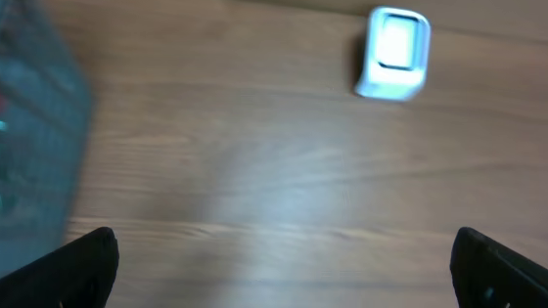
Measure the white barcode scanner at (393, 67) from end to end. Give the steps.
Real size: about 13.9 cm
Opposite edges: (387, 99), (405, 10)
Apparent size = sqrt((405 - 387)^2 + (99 - 10)^2) = 91 px
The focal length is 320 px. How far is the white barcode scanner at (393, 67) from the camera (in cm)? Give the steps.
Distance = focal length * real size / apparent size = 320 * 13.9 / 91 = 48.9 cm
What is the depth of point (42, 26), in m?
0.29
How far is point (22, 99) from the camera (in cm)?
26.2
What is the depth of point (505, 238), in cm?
50.5
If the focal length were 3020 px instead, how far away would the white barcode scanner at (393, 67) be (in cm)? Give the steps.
Distance = focal length * real size / apparent size = 3020 * 13.9 / 91 = 461.3 cm
